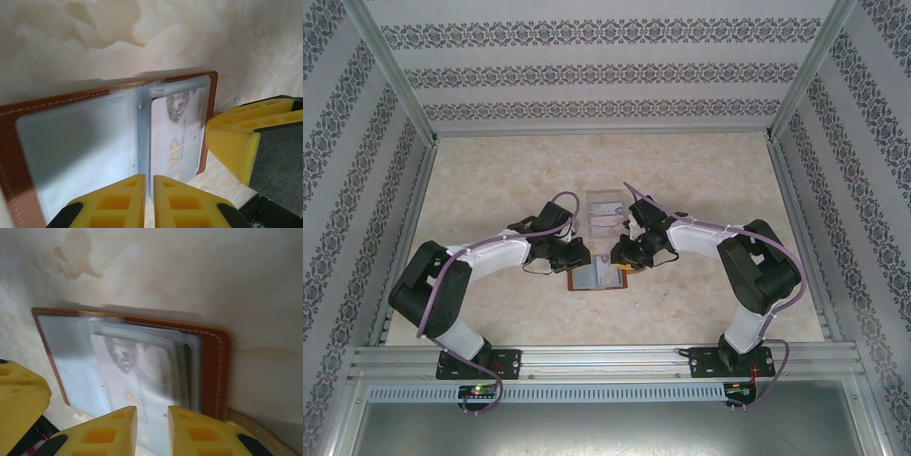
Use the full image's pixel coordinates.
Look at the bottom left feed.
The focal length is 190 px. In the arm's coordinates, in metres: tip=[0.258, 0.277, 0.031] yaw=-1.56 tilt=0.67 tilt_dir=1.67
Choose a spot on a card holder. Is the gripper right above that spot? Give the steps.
Card holder: at (215, 365)
Where the gripper would land: (162, 404)
Gap right in the image: about 0.021 m
Gap up in the image: about 0.030 m
Image right, in the arm's axes = (cos(yaw), sin(yaw)) = (cos(-1.56), sin(-1.56)) = (0.011, -1.000)
Image up, in the arm's axes = (-sin(yaw), cos(yaw)) = (1.000, 0.011)
Move = gap right * image right + gap up * image up = 0.021 * (0.011, -1.000) + 0.030 * (1.000, 0.011) = (0.030, -0.021) m
Goal = tip + move = (0.258, 0.277) + (0.030, -0.021) = (0.288, 0.256) m
Length of the move = sqrt(0.030^2 + (-0.021)^2) = 0.037 m
Lined up (within 0.02 m)? 0.037 >= 0.02, so no
